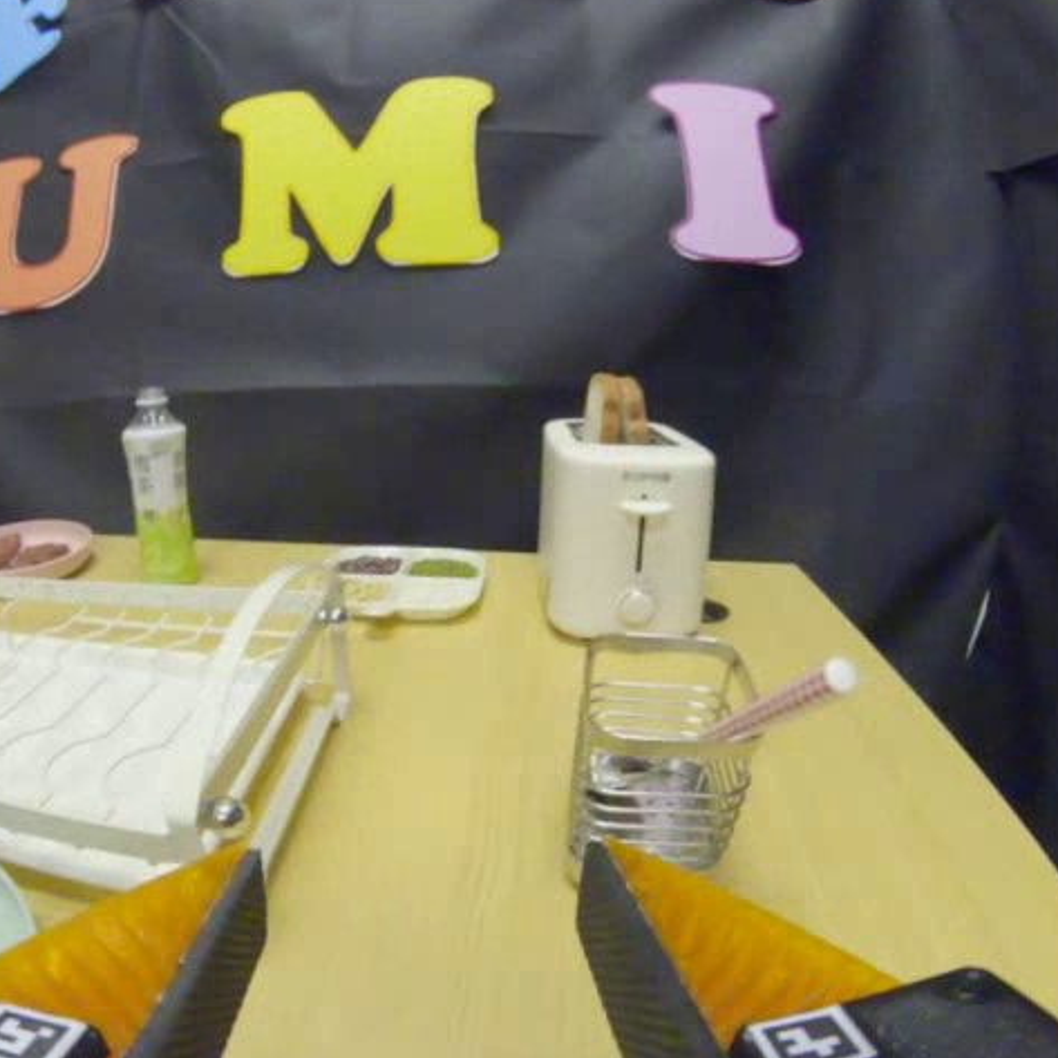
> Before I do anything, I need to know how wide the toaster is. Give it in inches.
My estimate is 5.0 in.
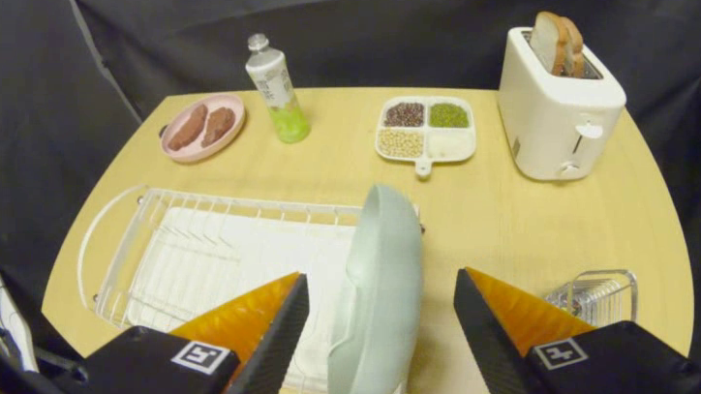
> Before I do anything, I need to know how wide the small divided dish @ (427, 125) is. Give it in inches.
My estimate is 6.4 in.
